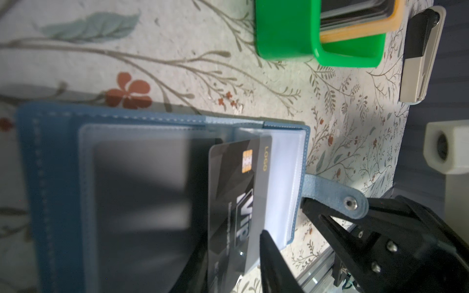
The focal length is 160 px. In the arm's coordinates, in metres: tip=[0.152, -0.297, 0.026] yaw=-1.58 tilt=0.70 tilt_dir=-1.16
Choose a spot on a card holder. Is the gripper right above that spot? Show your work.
Card holder: pixel (72, 137)
Spot straight below the gripper: (232, 241)
Offset right in the picture: about -0.059 m
Offset up in the picture: about 0.060 m
Picture right, in the arm's axes = (cos(yaw), sin(yaw)) = (cos(-1.58), sin(-1.58)) = (-0.009, -1.000)
Picture up, in the arm's axes = (-sin(yaw), cos(yaw)) = (1.000, -0.009)
Move = offset right * picture right + offset up * picture up = -0.059 * (-0.009, -1.000) + 0.060 * (1.000, -0.009) = (0.061, 0.058) m
Target = tip + move = (0.152, -0.297) + (0.061, 0.058) = (0.213, -0.239) m
Distance to move = sqrt(0.061^2 + 0.058^2) = 0.084 m
Lined up (within 0.02 m)? 0.084 >= 0.02, so no
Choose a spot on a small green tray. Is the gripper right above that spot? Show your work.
Small green tray: pixel (287, 20)
Spot straight below the gripper: (232, 241)
Offset right in the picture: about 0.021 m
Offset up in the picture: about 0.106 m
Picture right, in the arm's axes = (cos(yaw), sin(yaw)) = (cos(-1.58), sin(-1.58)) = (-0.009, -1.000)
Picture up, in the arm's axes = (-sin(yaw), cos(yaw)) = (1.000, -0.009)
Move = offset right * picture right + offset up * picture up = 0.021 * (-0.009, -1.000) + 0.106 * (1.000, -0.009) = (0.106, -0.022) m
Target = tip + move = (0.152, -0.297) + (0.106, -0.022) = (0.258, -0.319) m
Distance to move = sqrt(0.106^2 + (-0.022)^2) = 0.108 m
Lined up (within 0.02 m)? 0.108 >= 0.02, so no
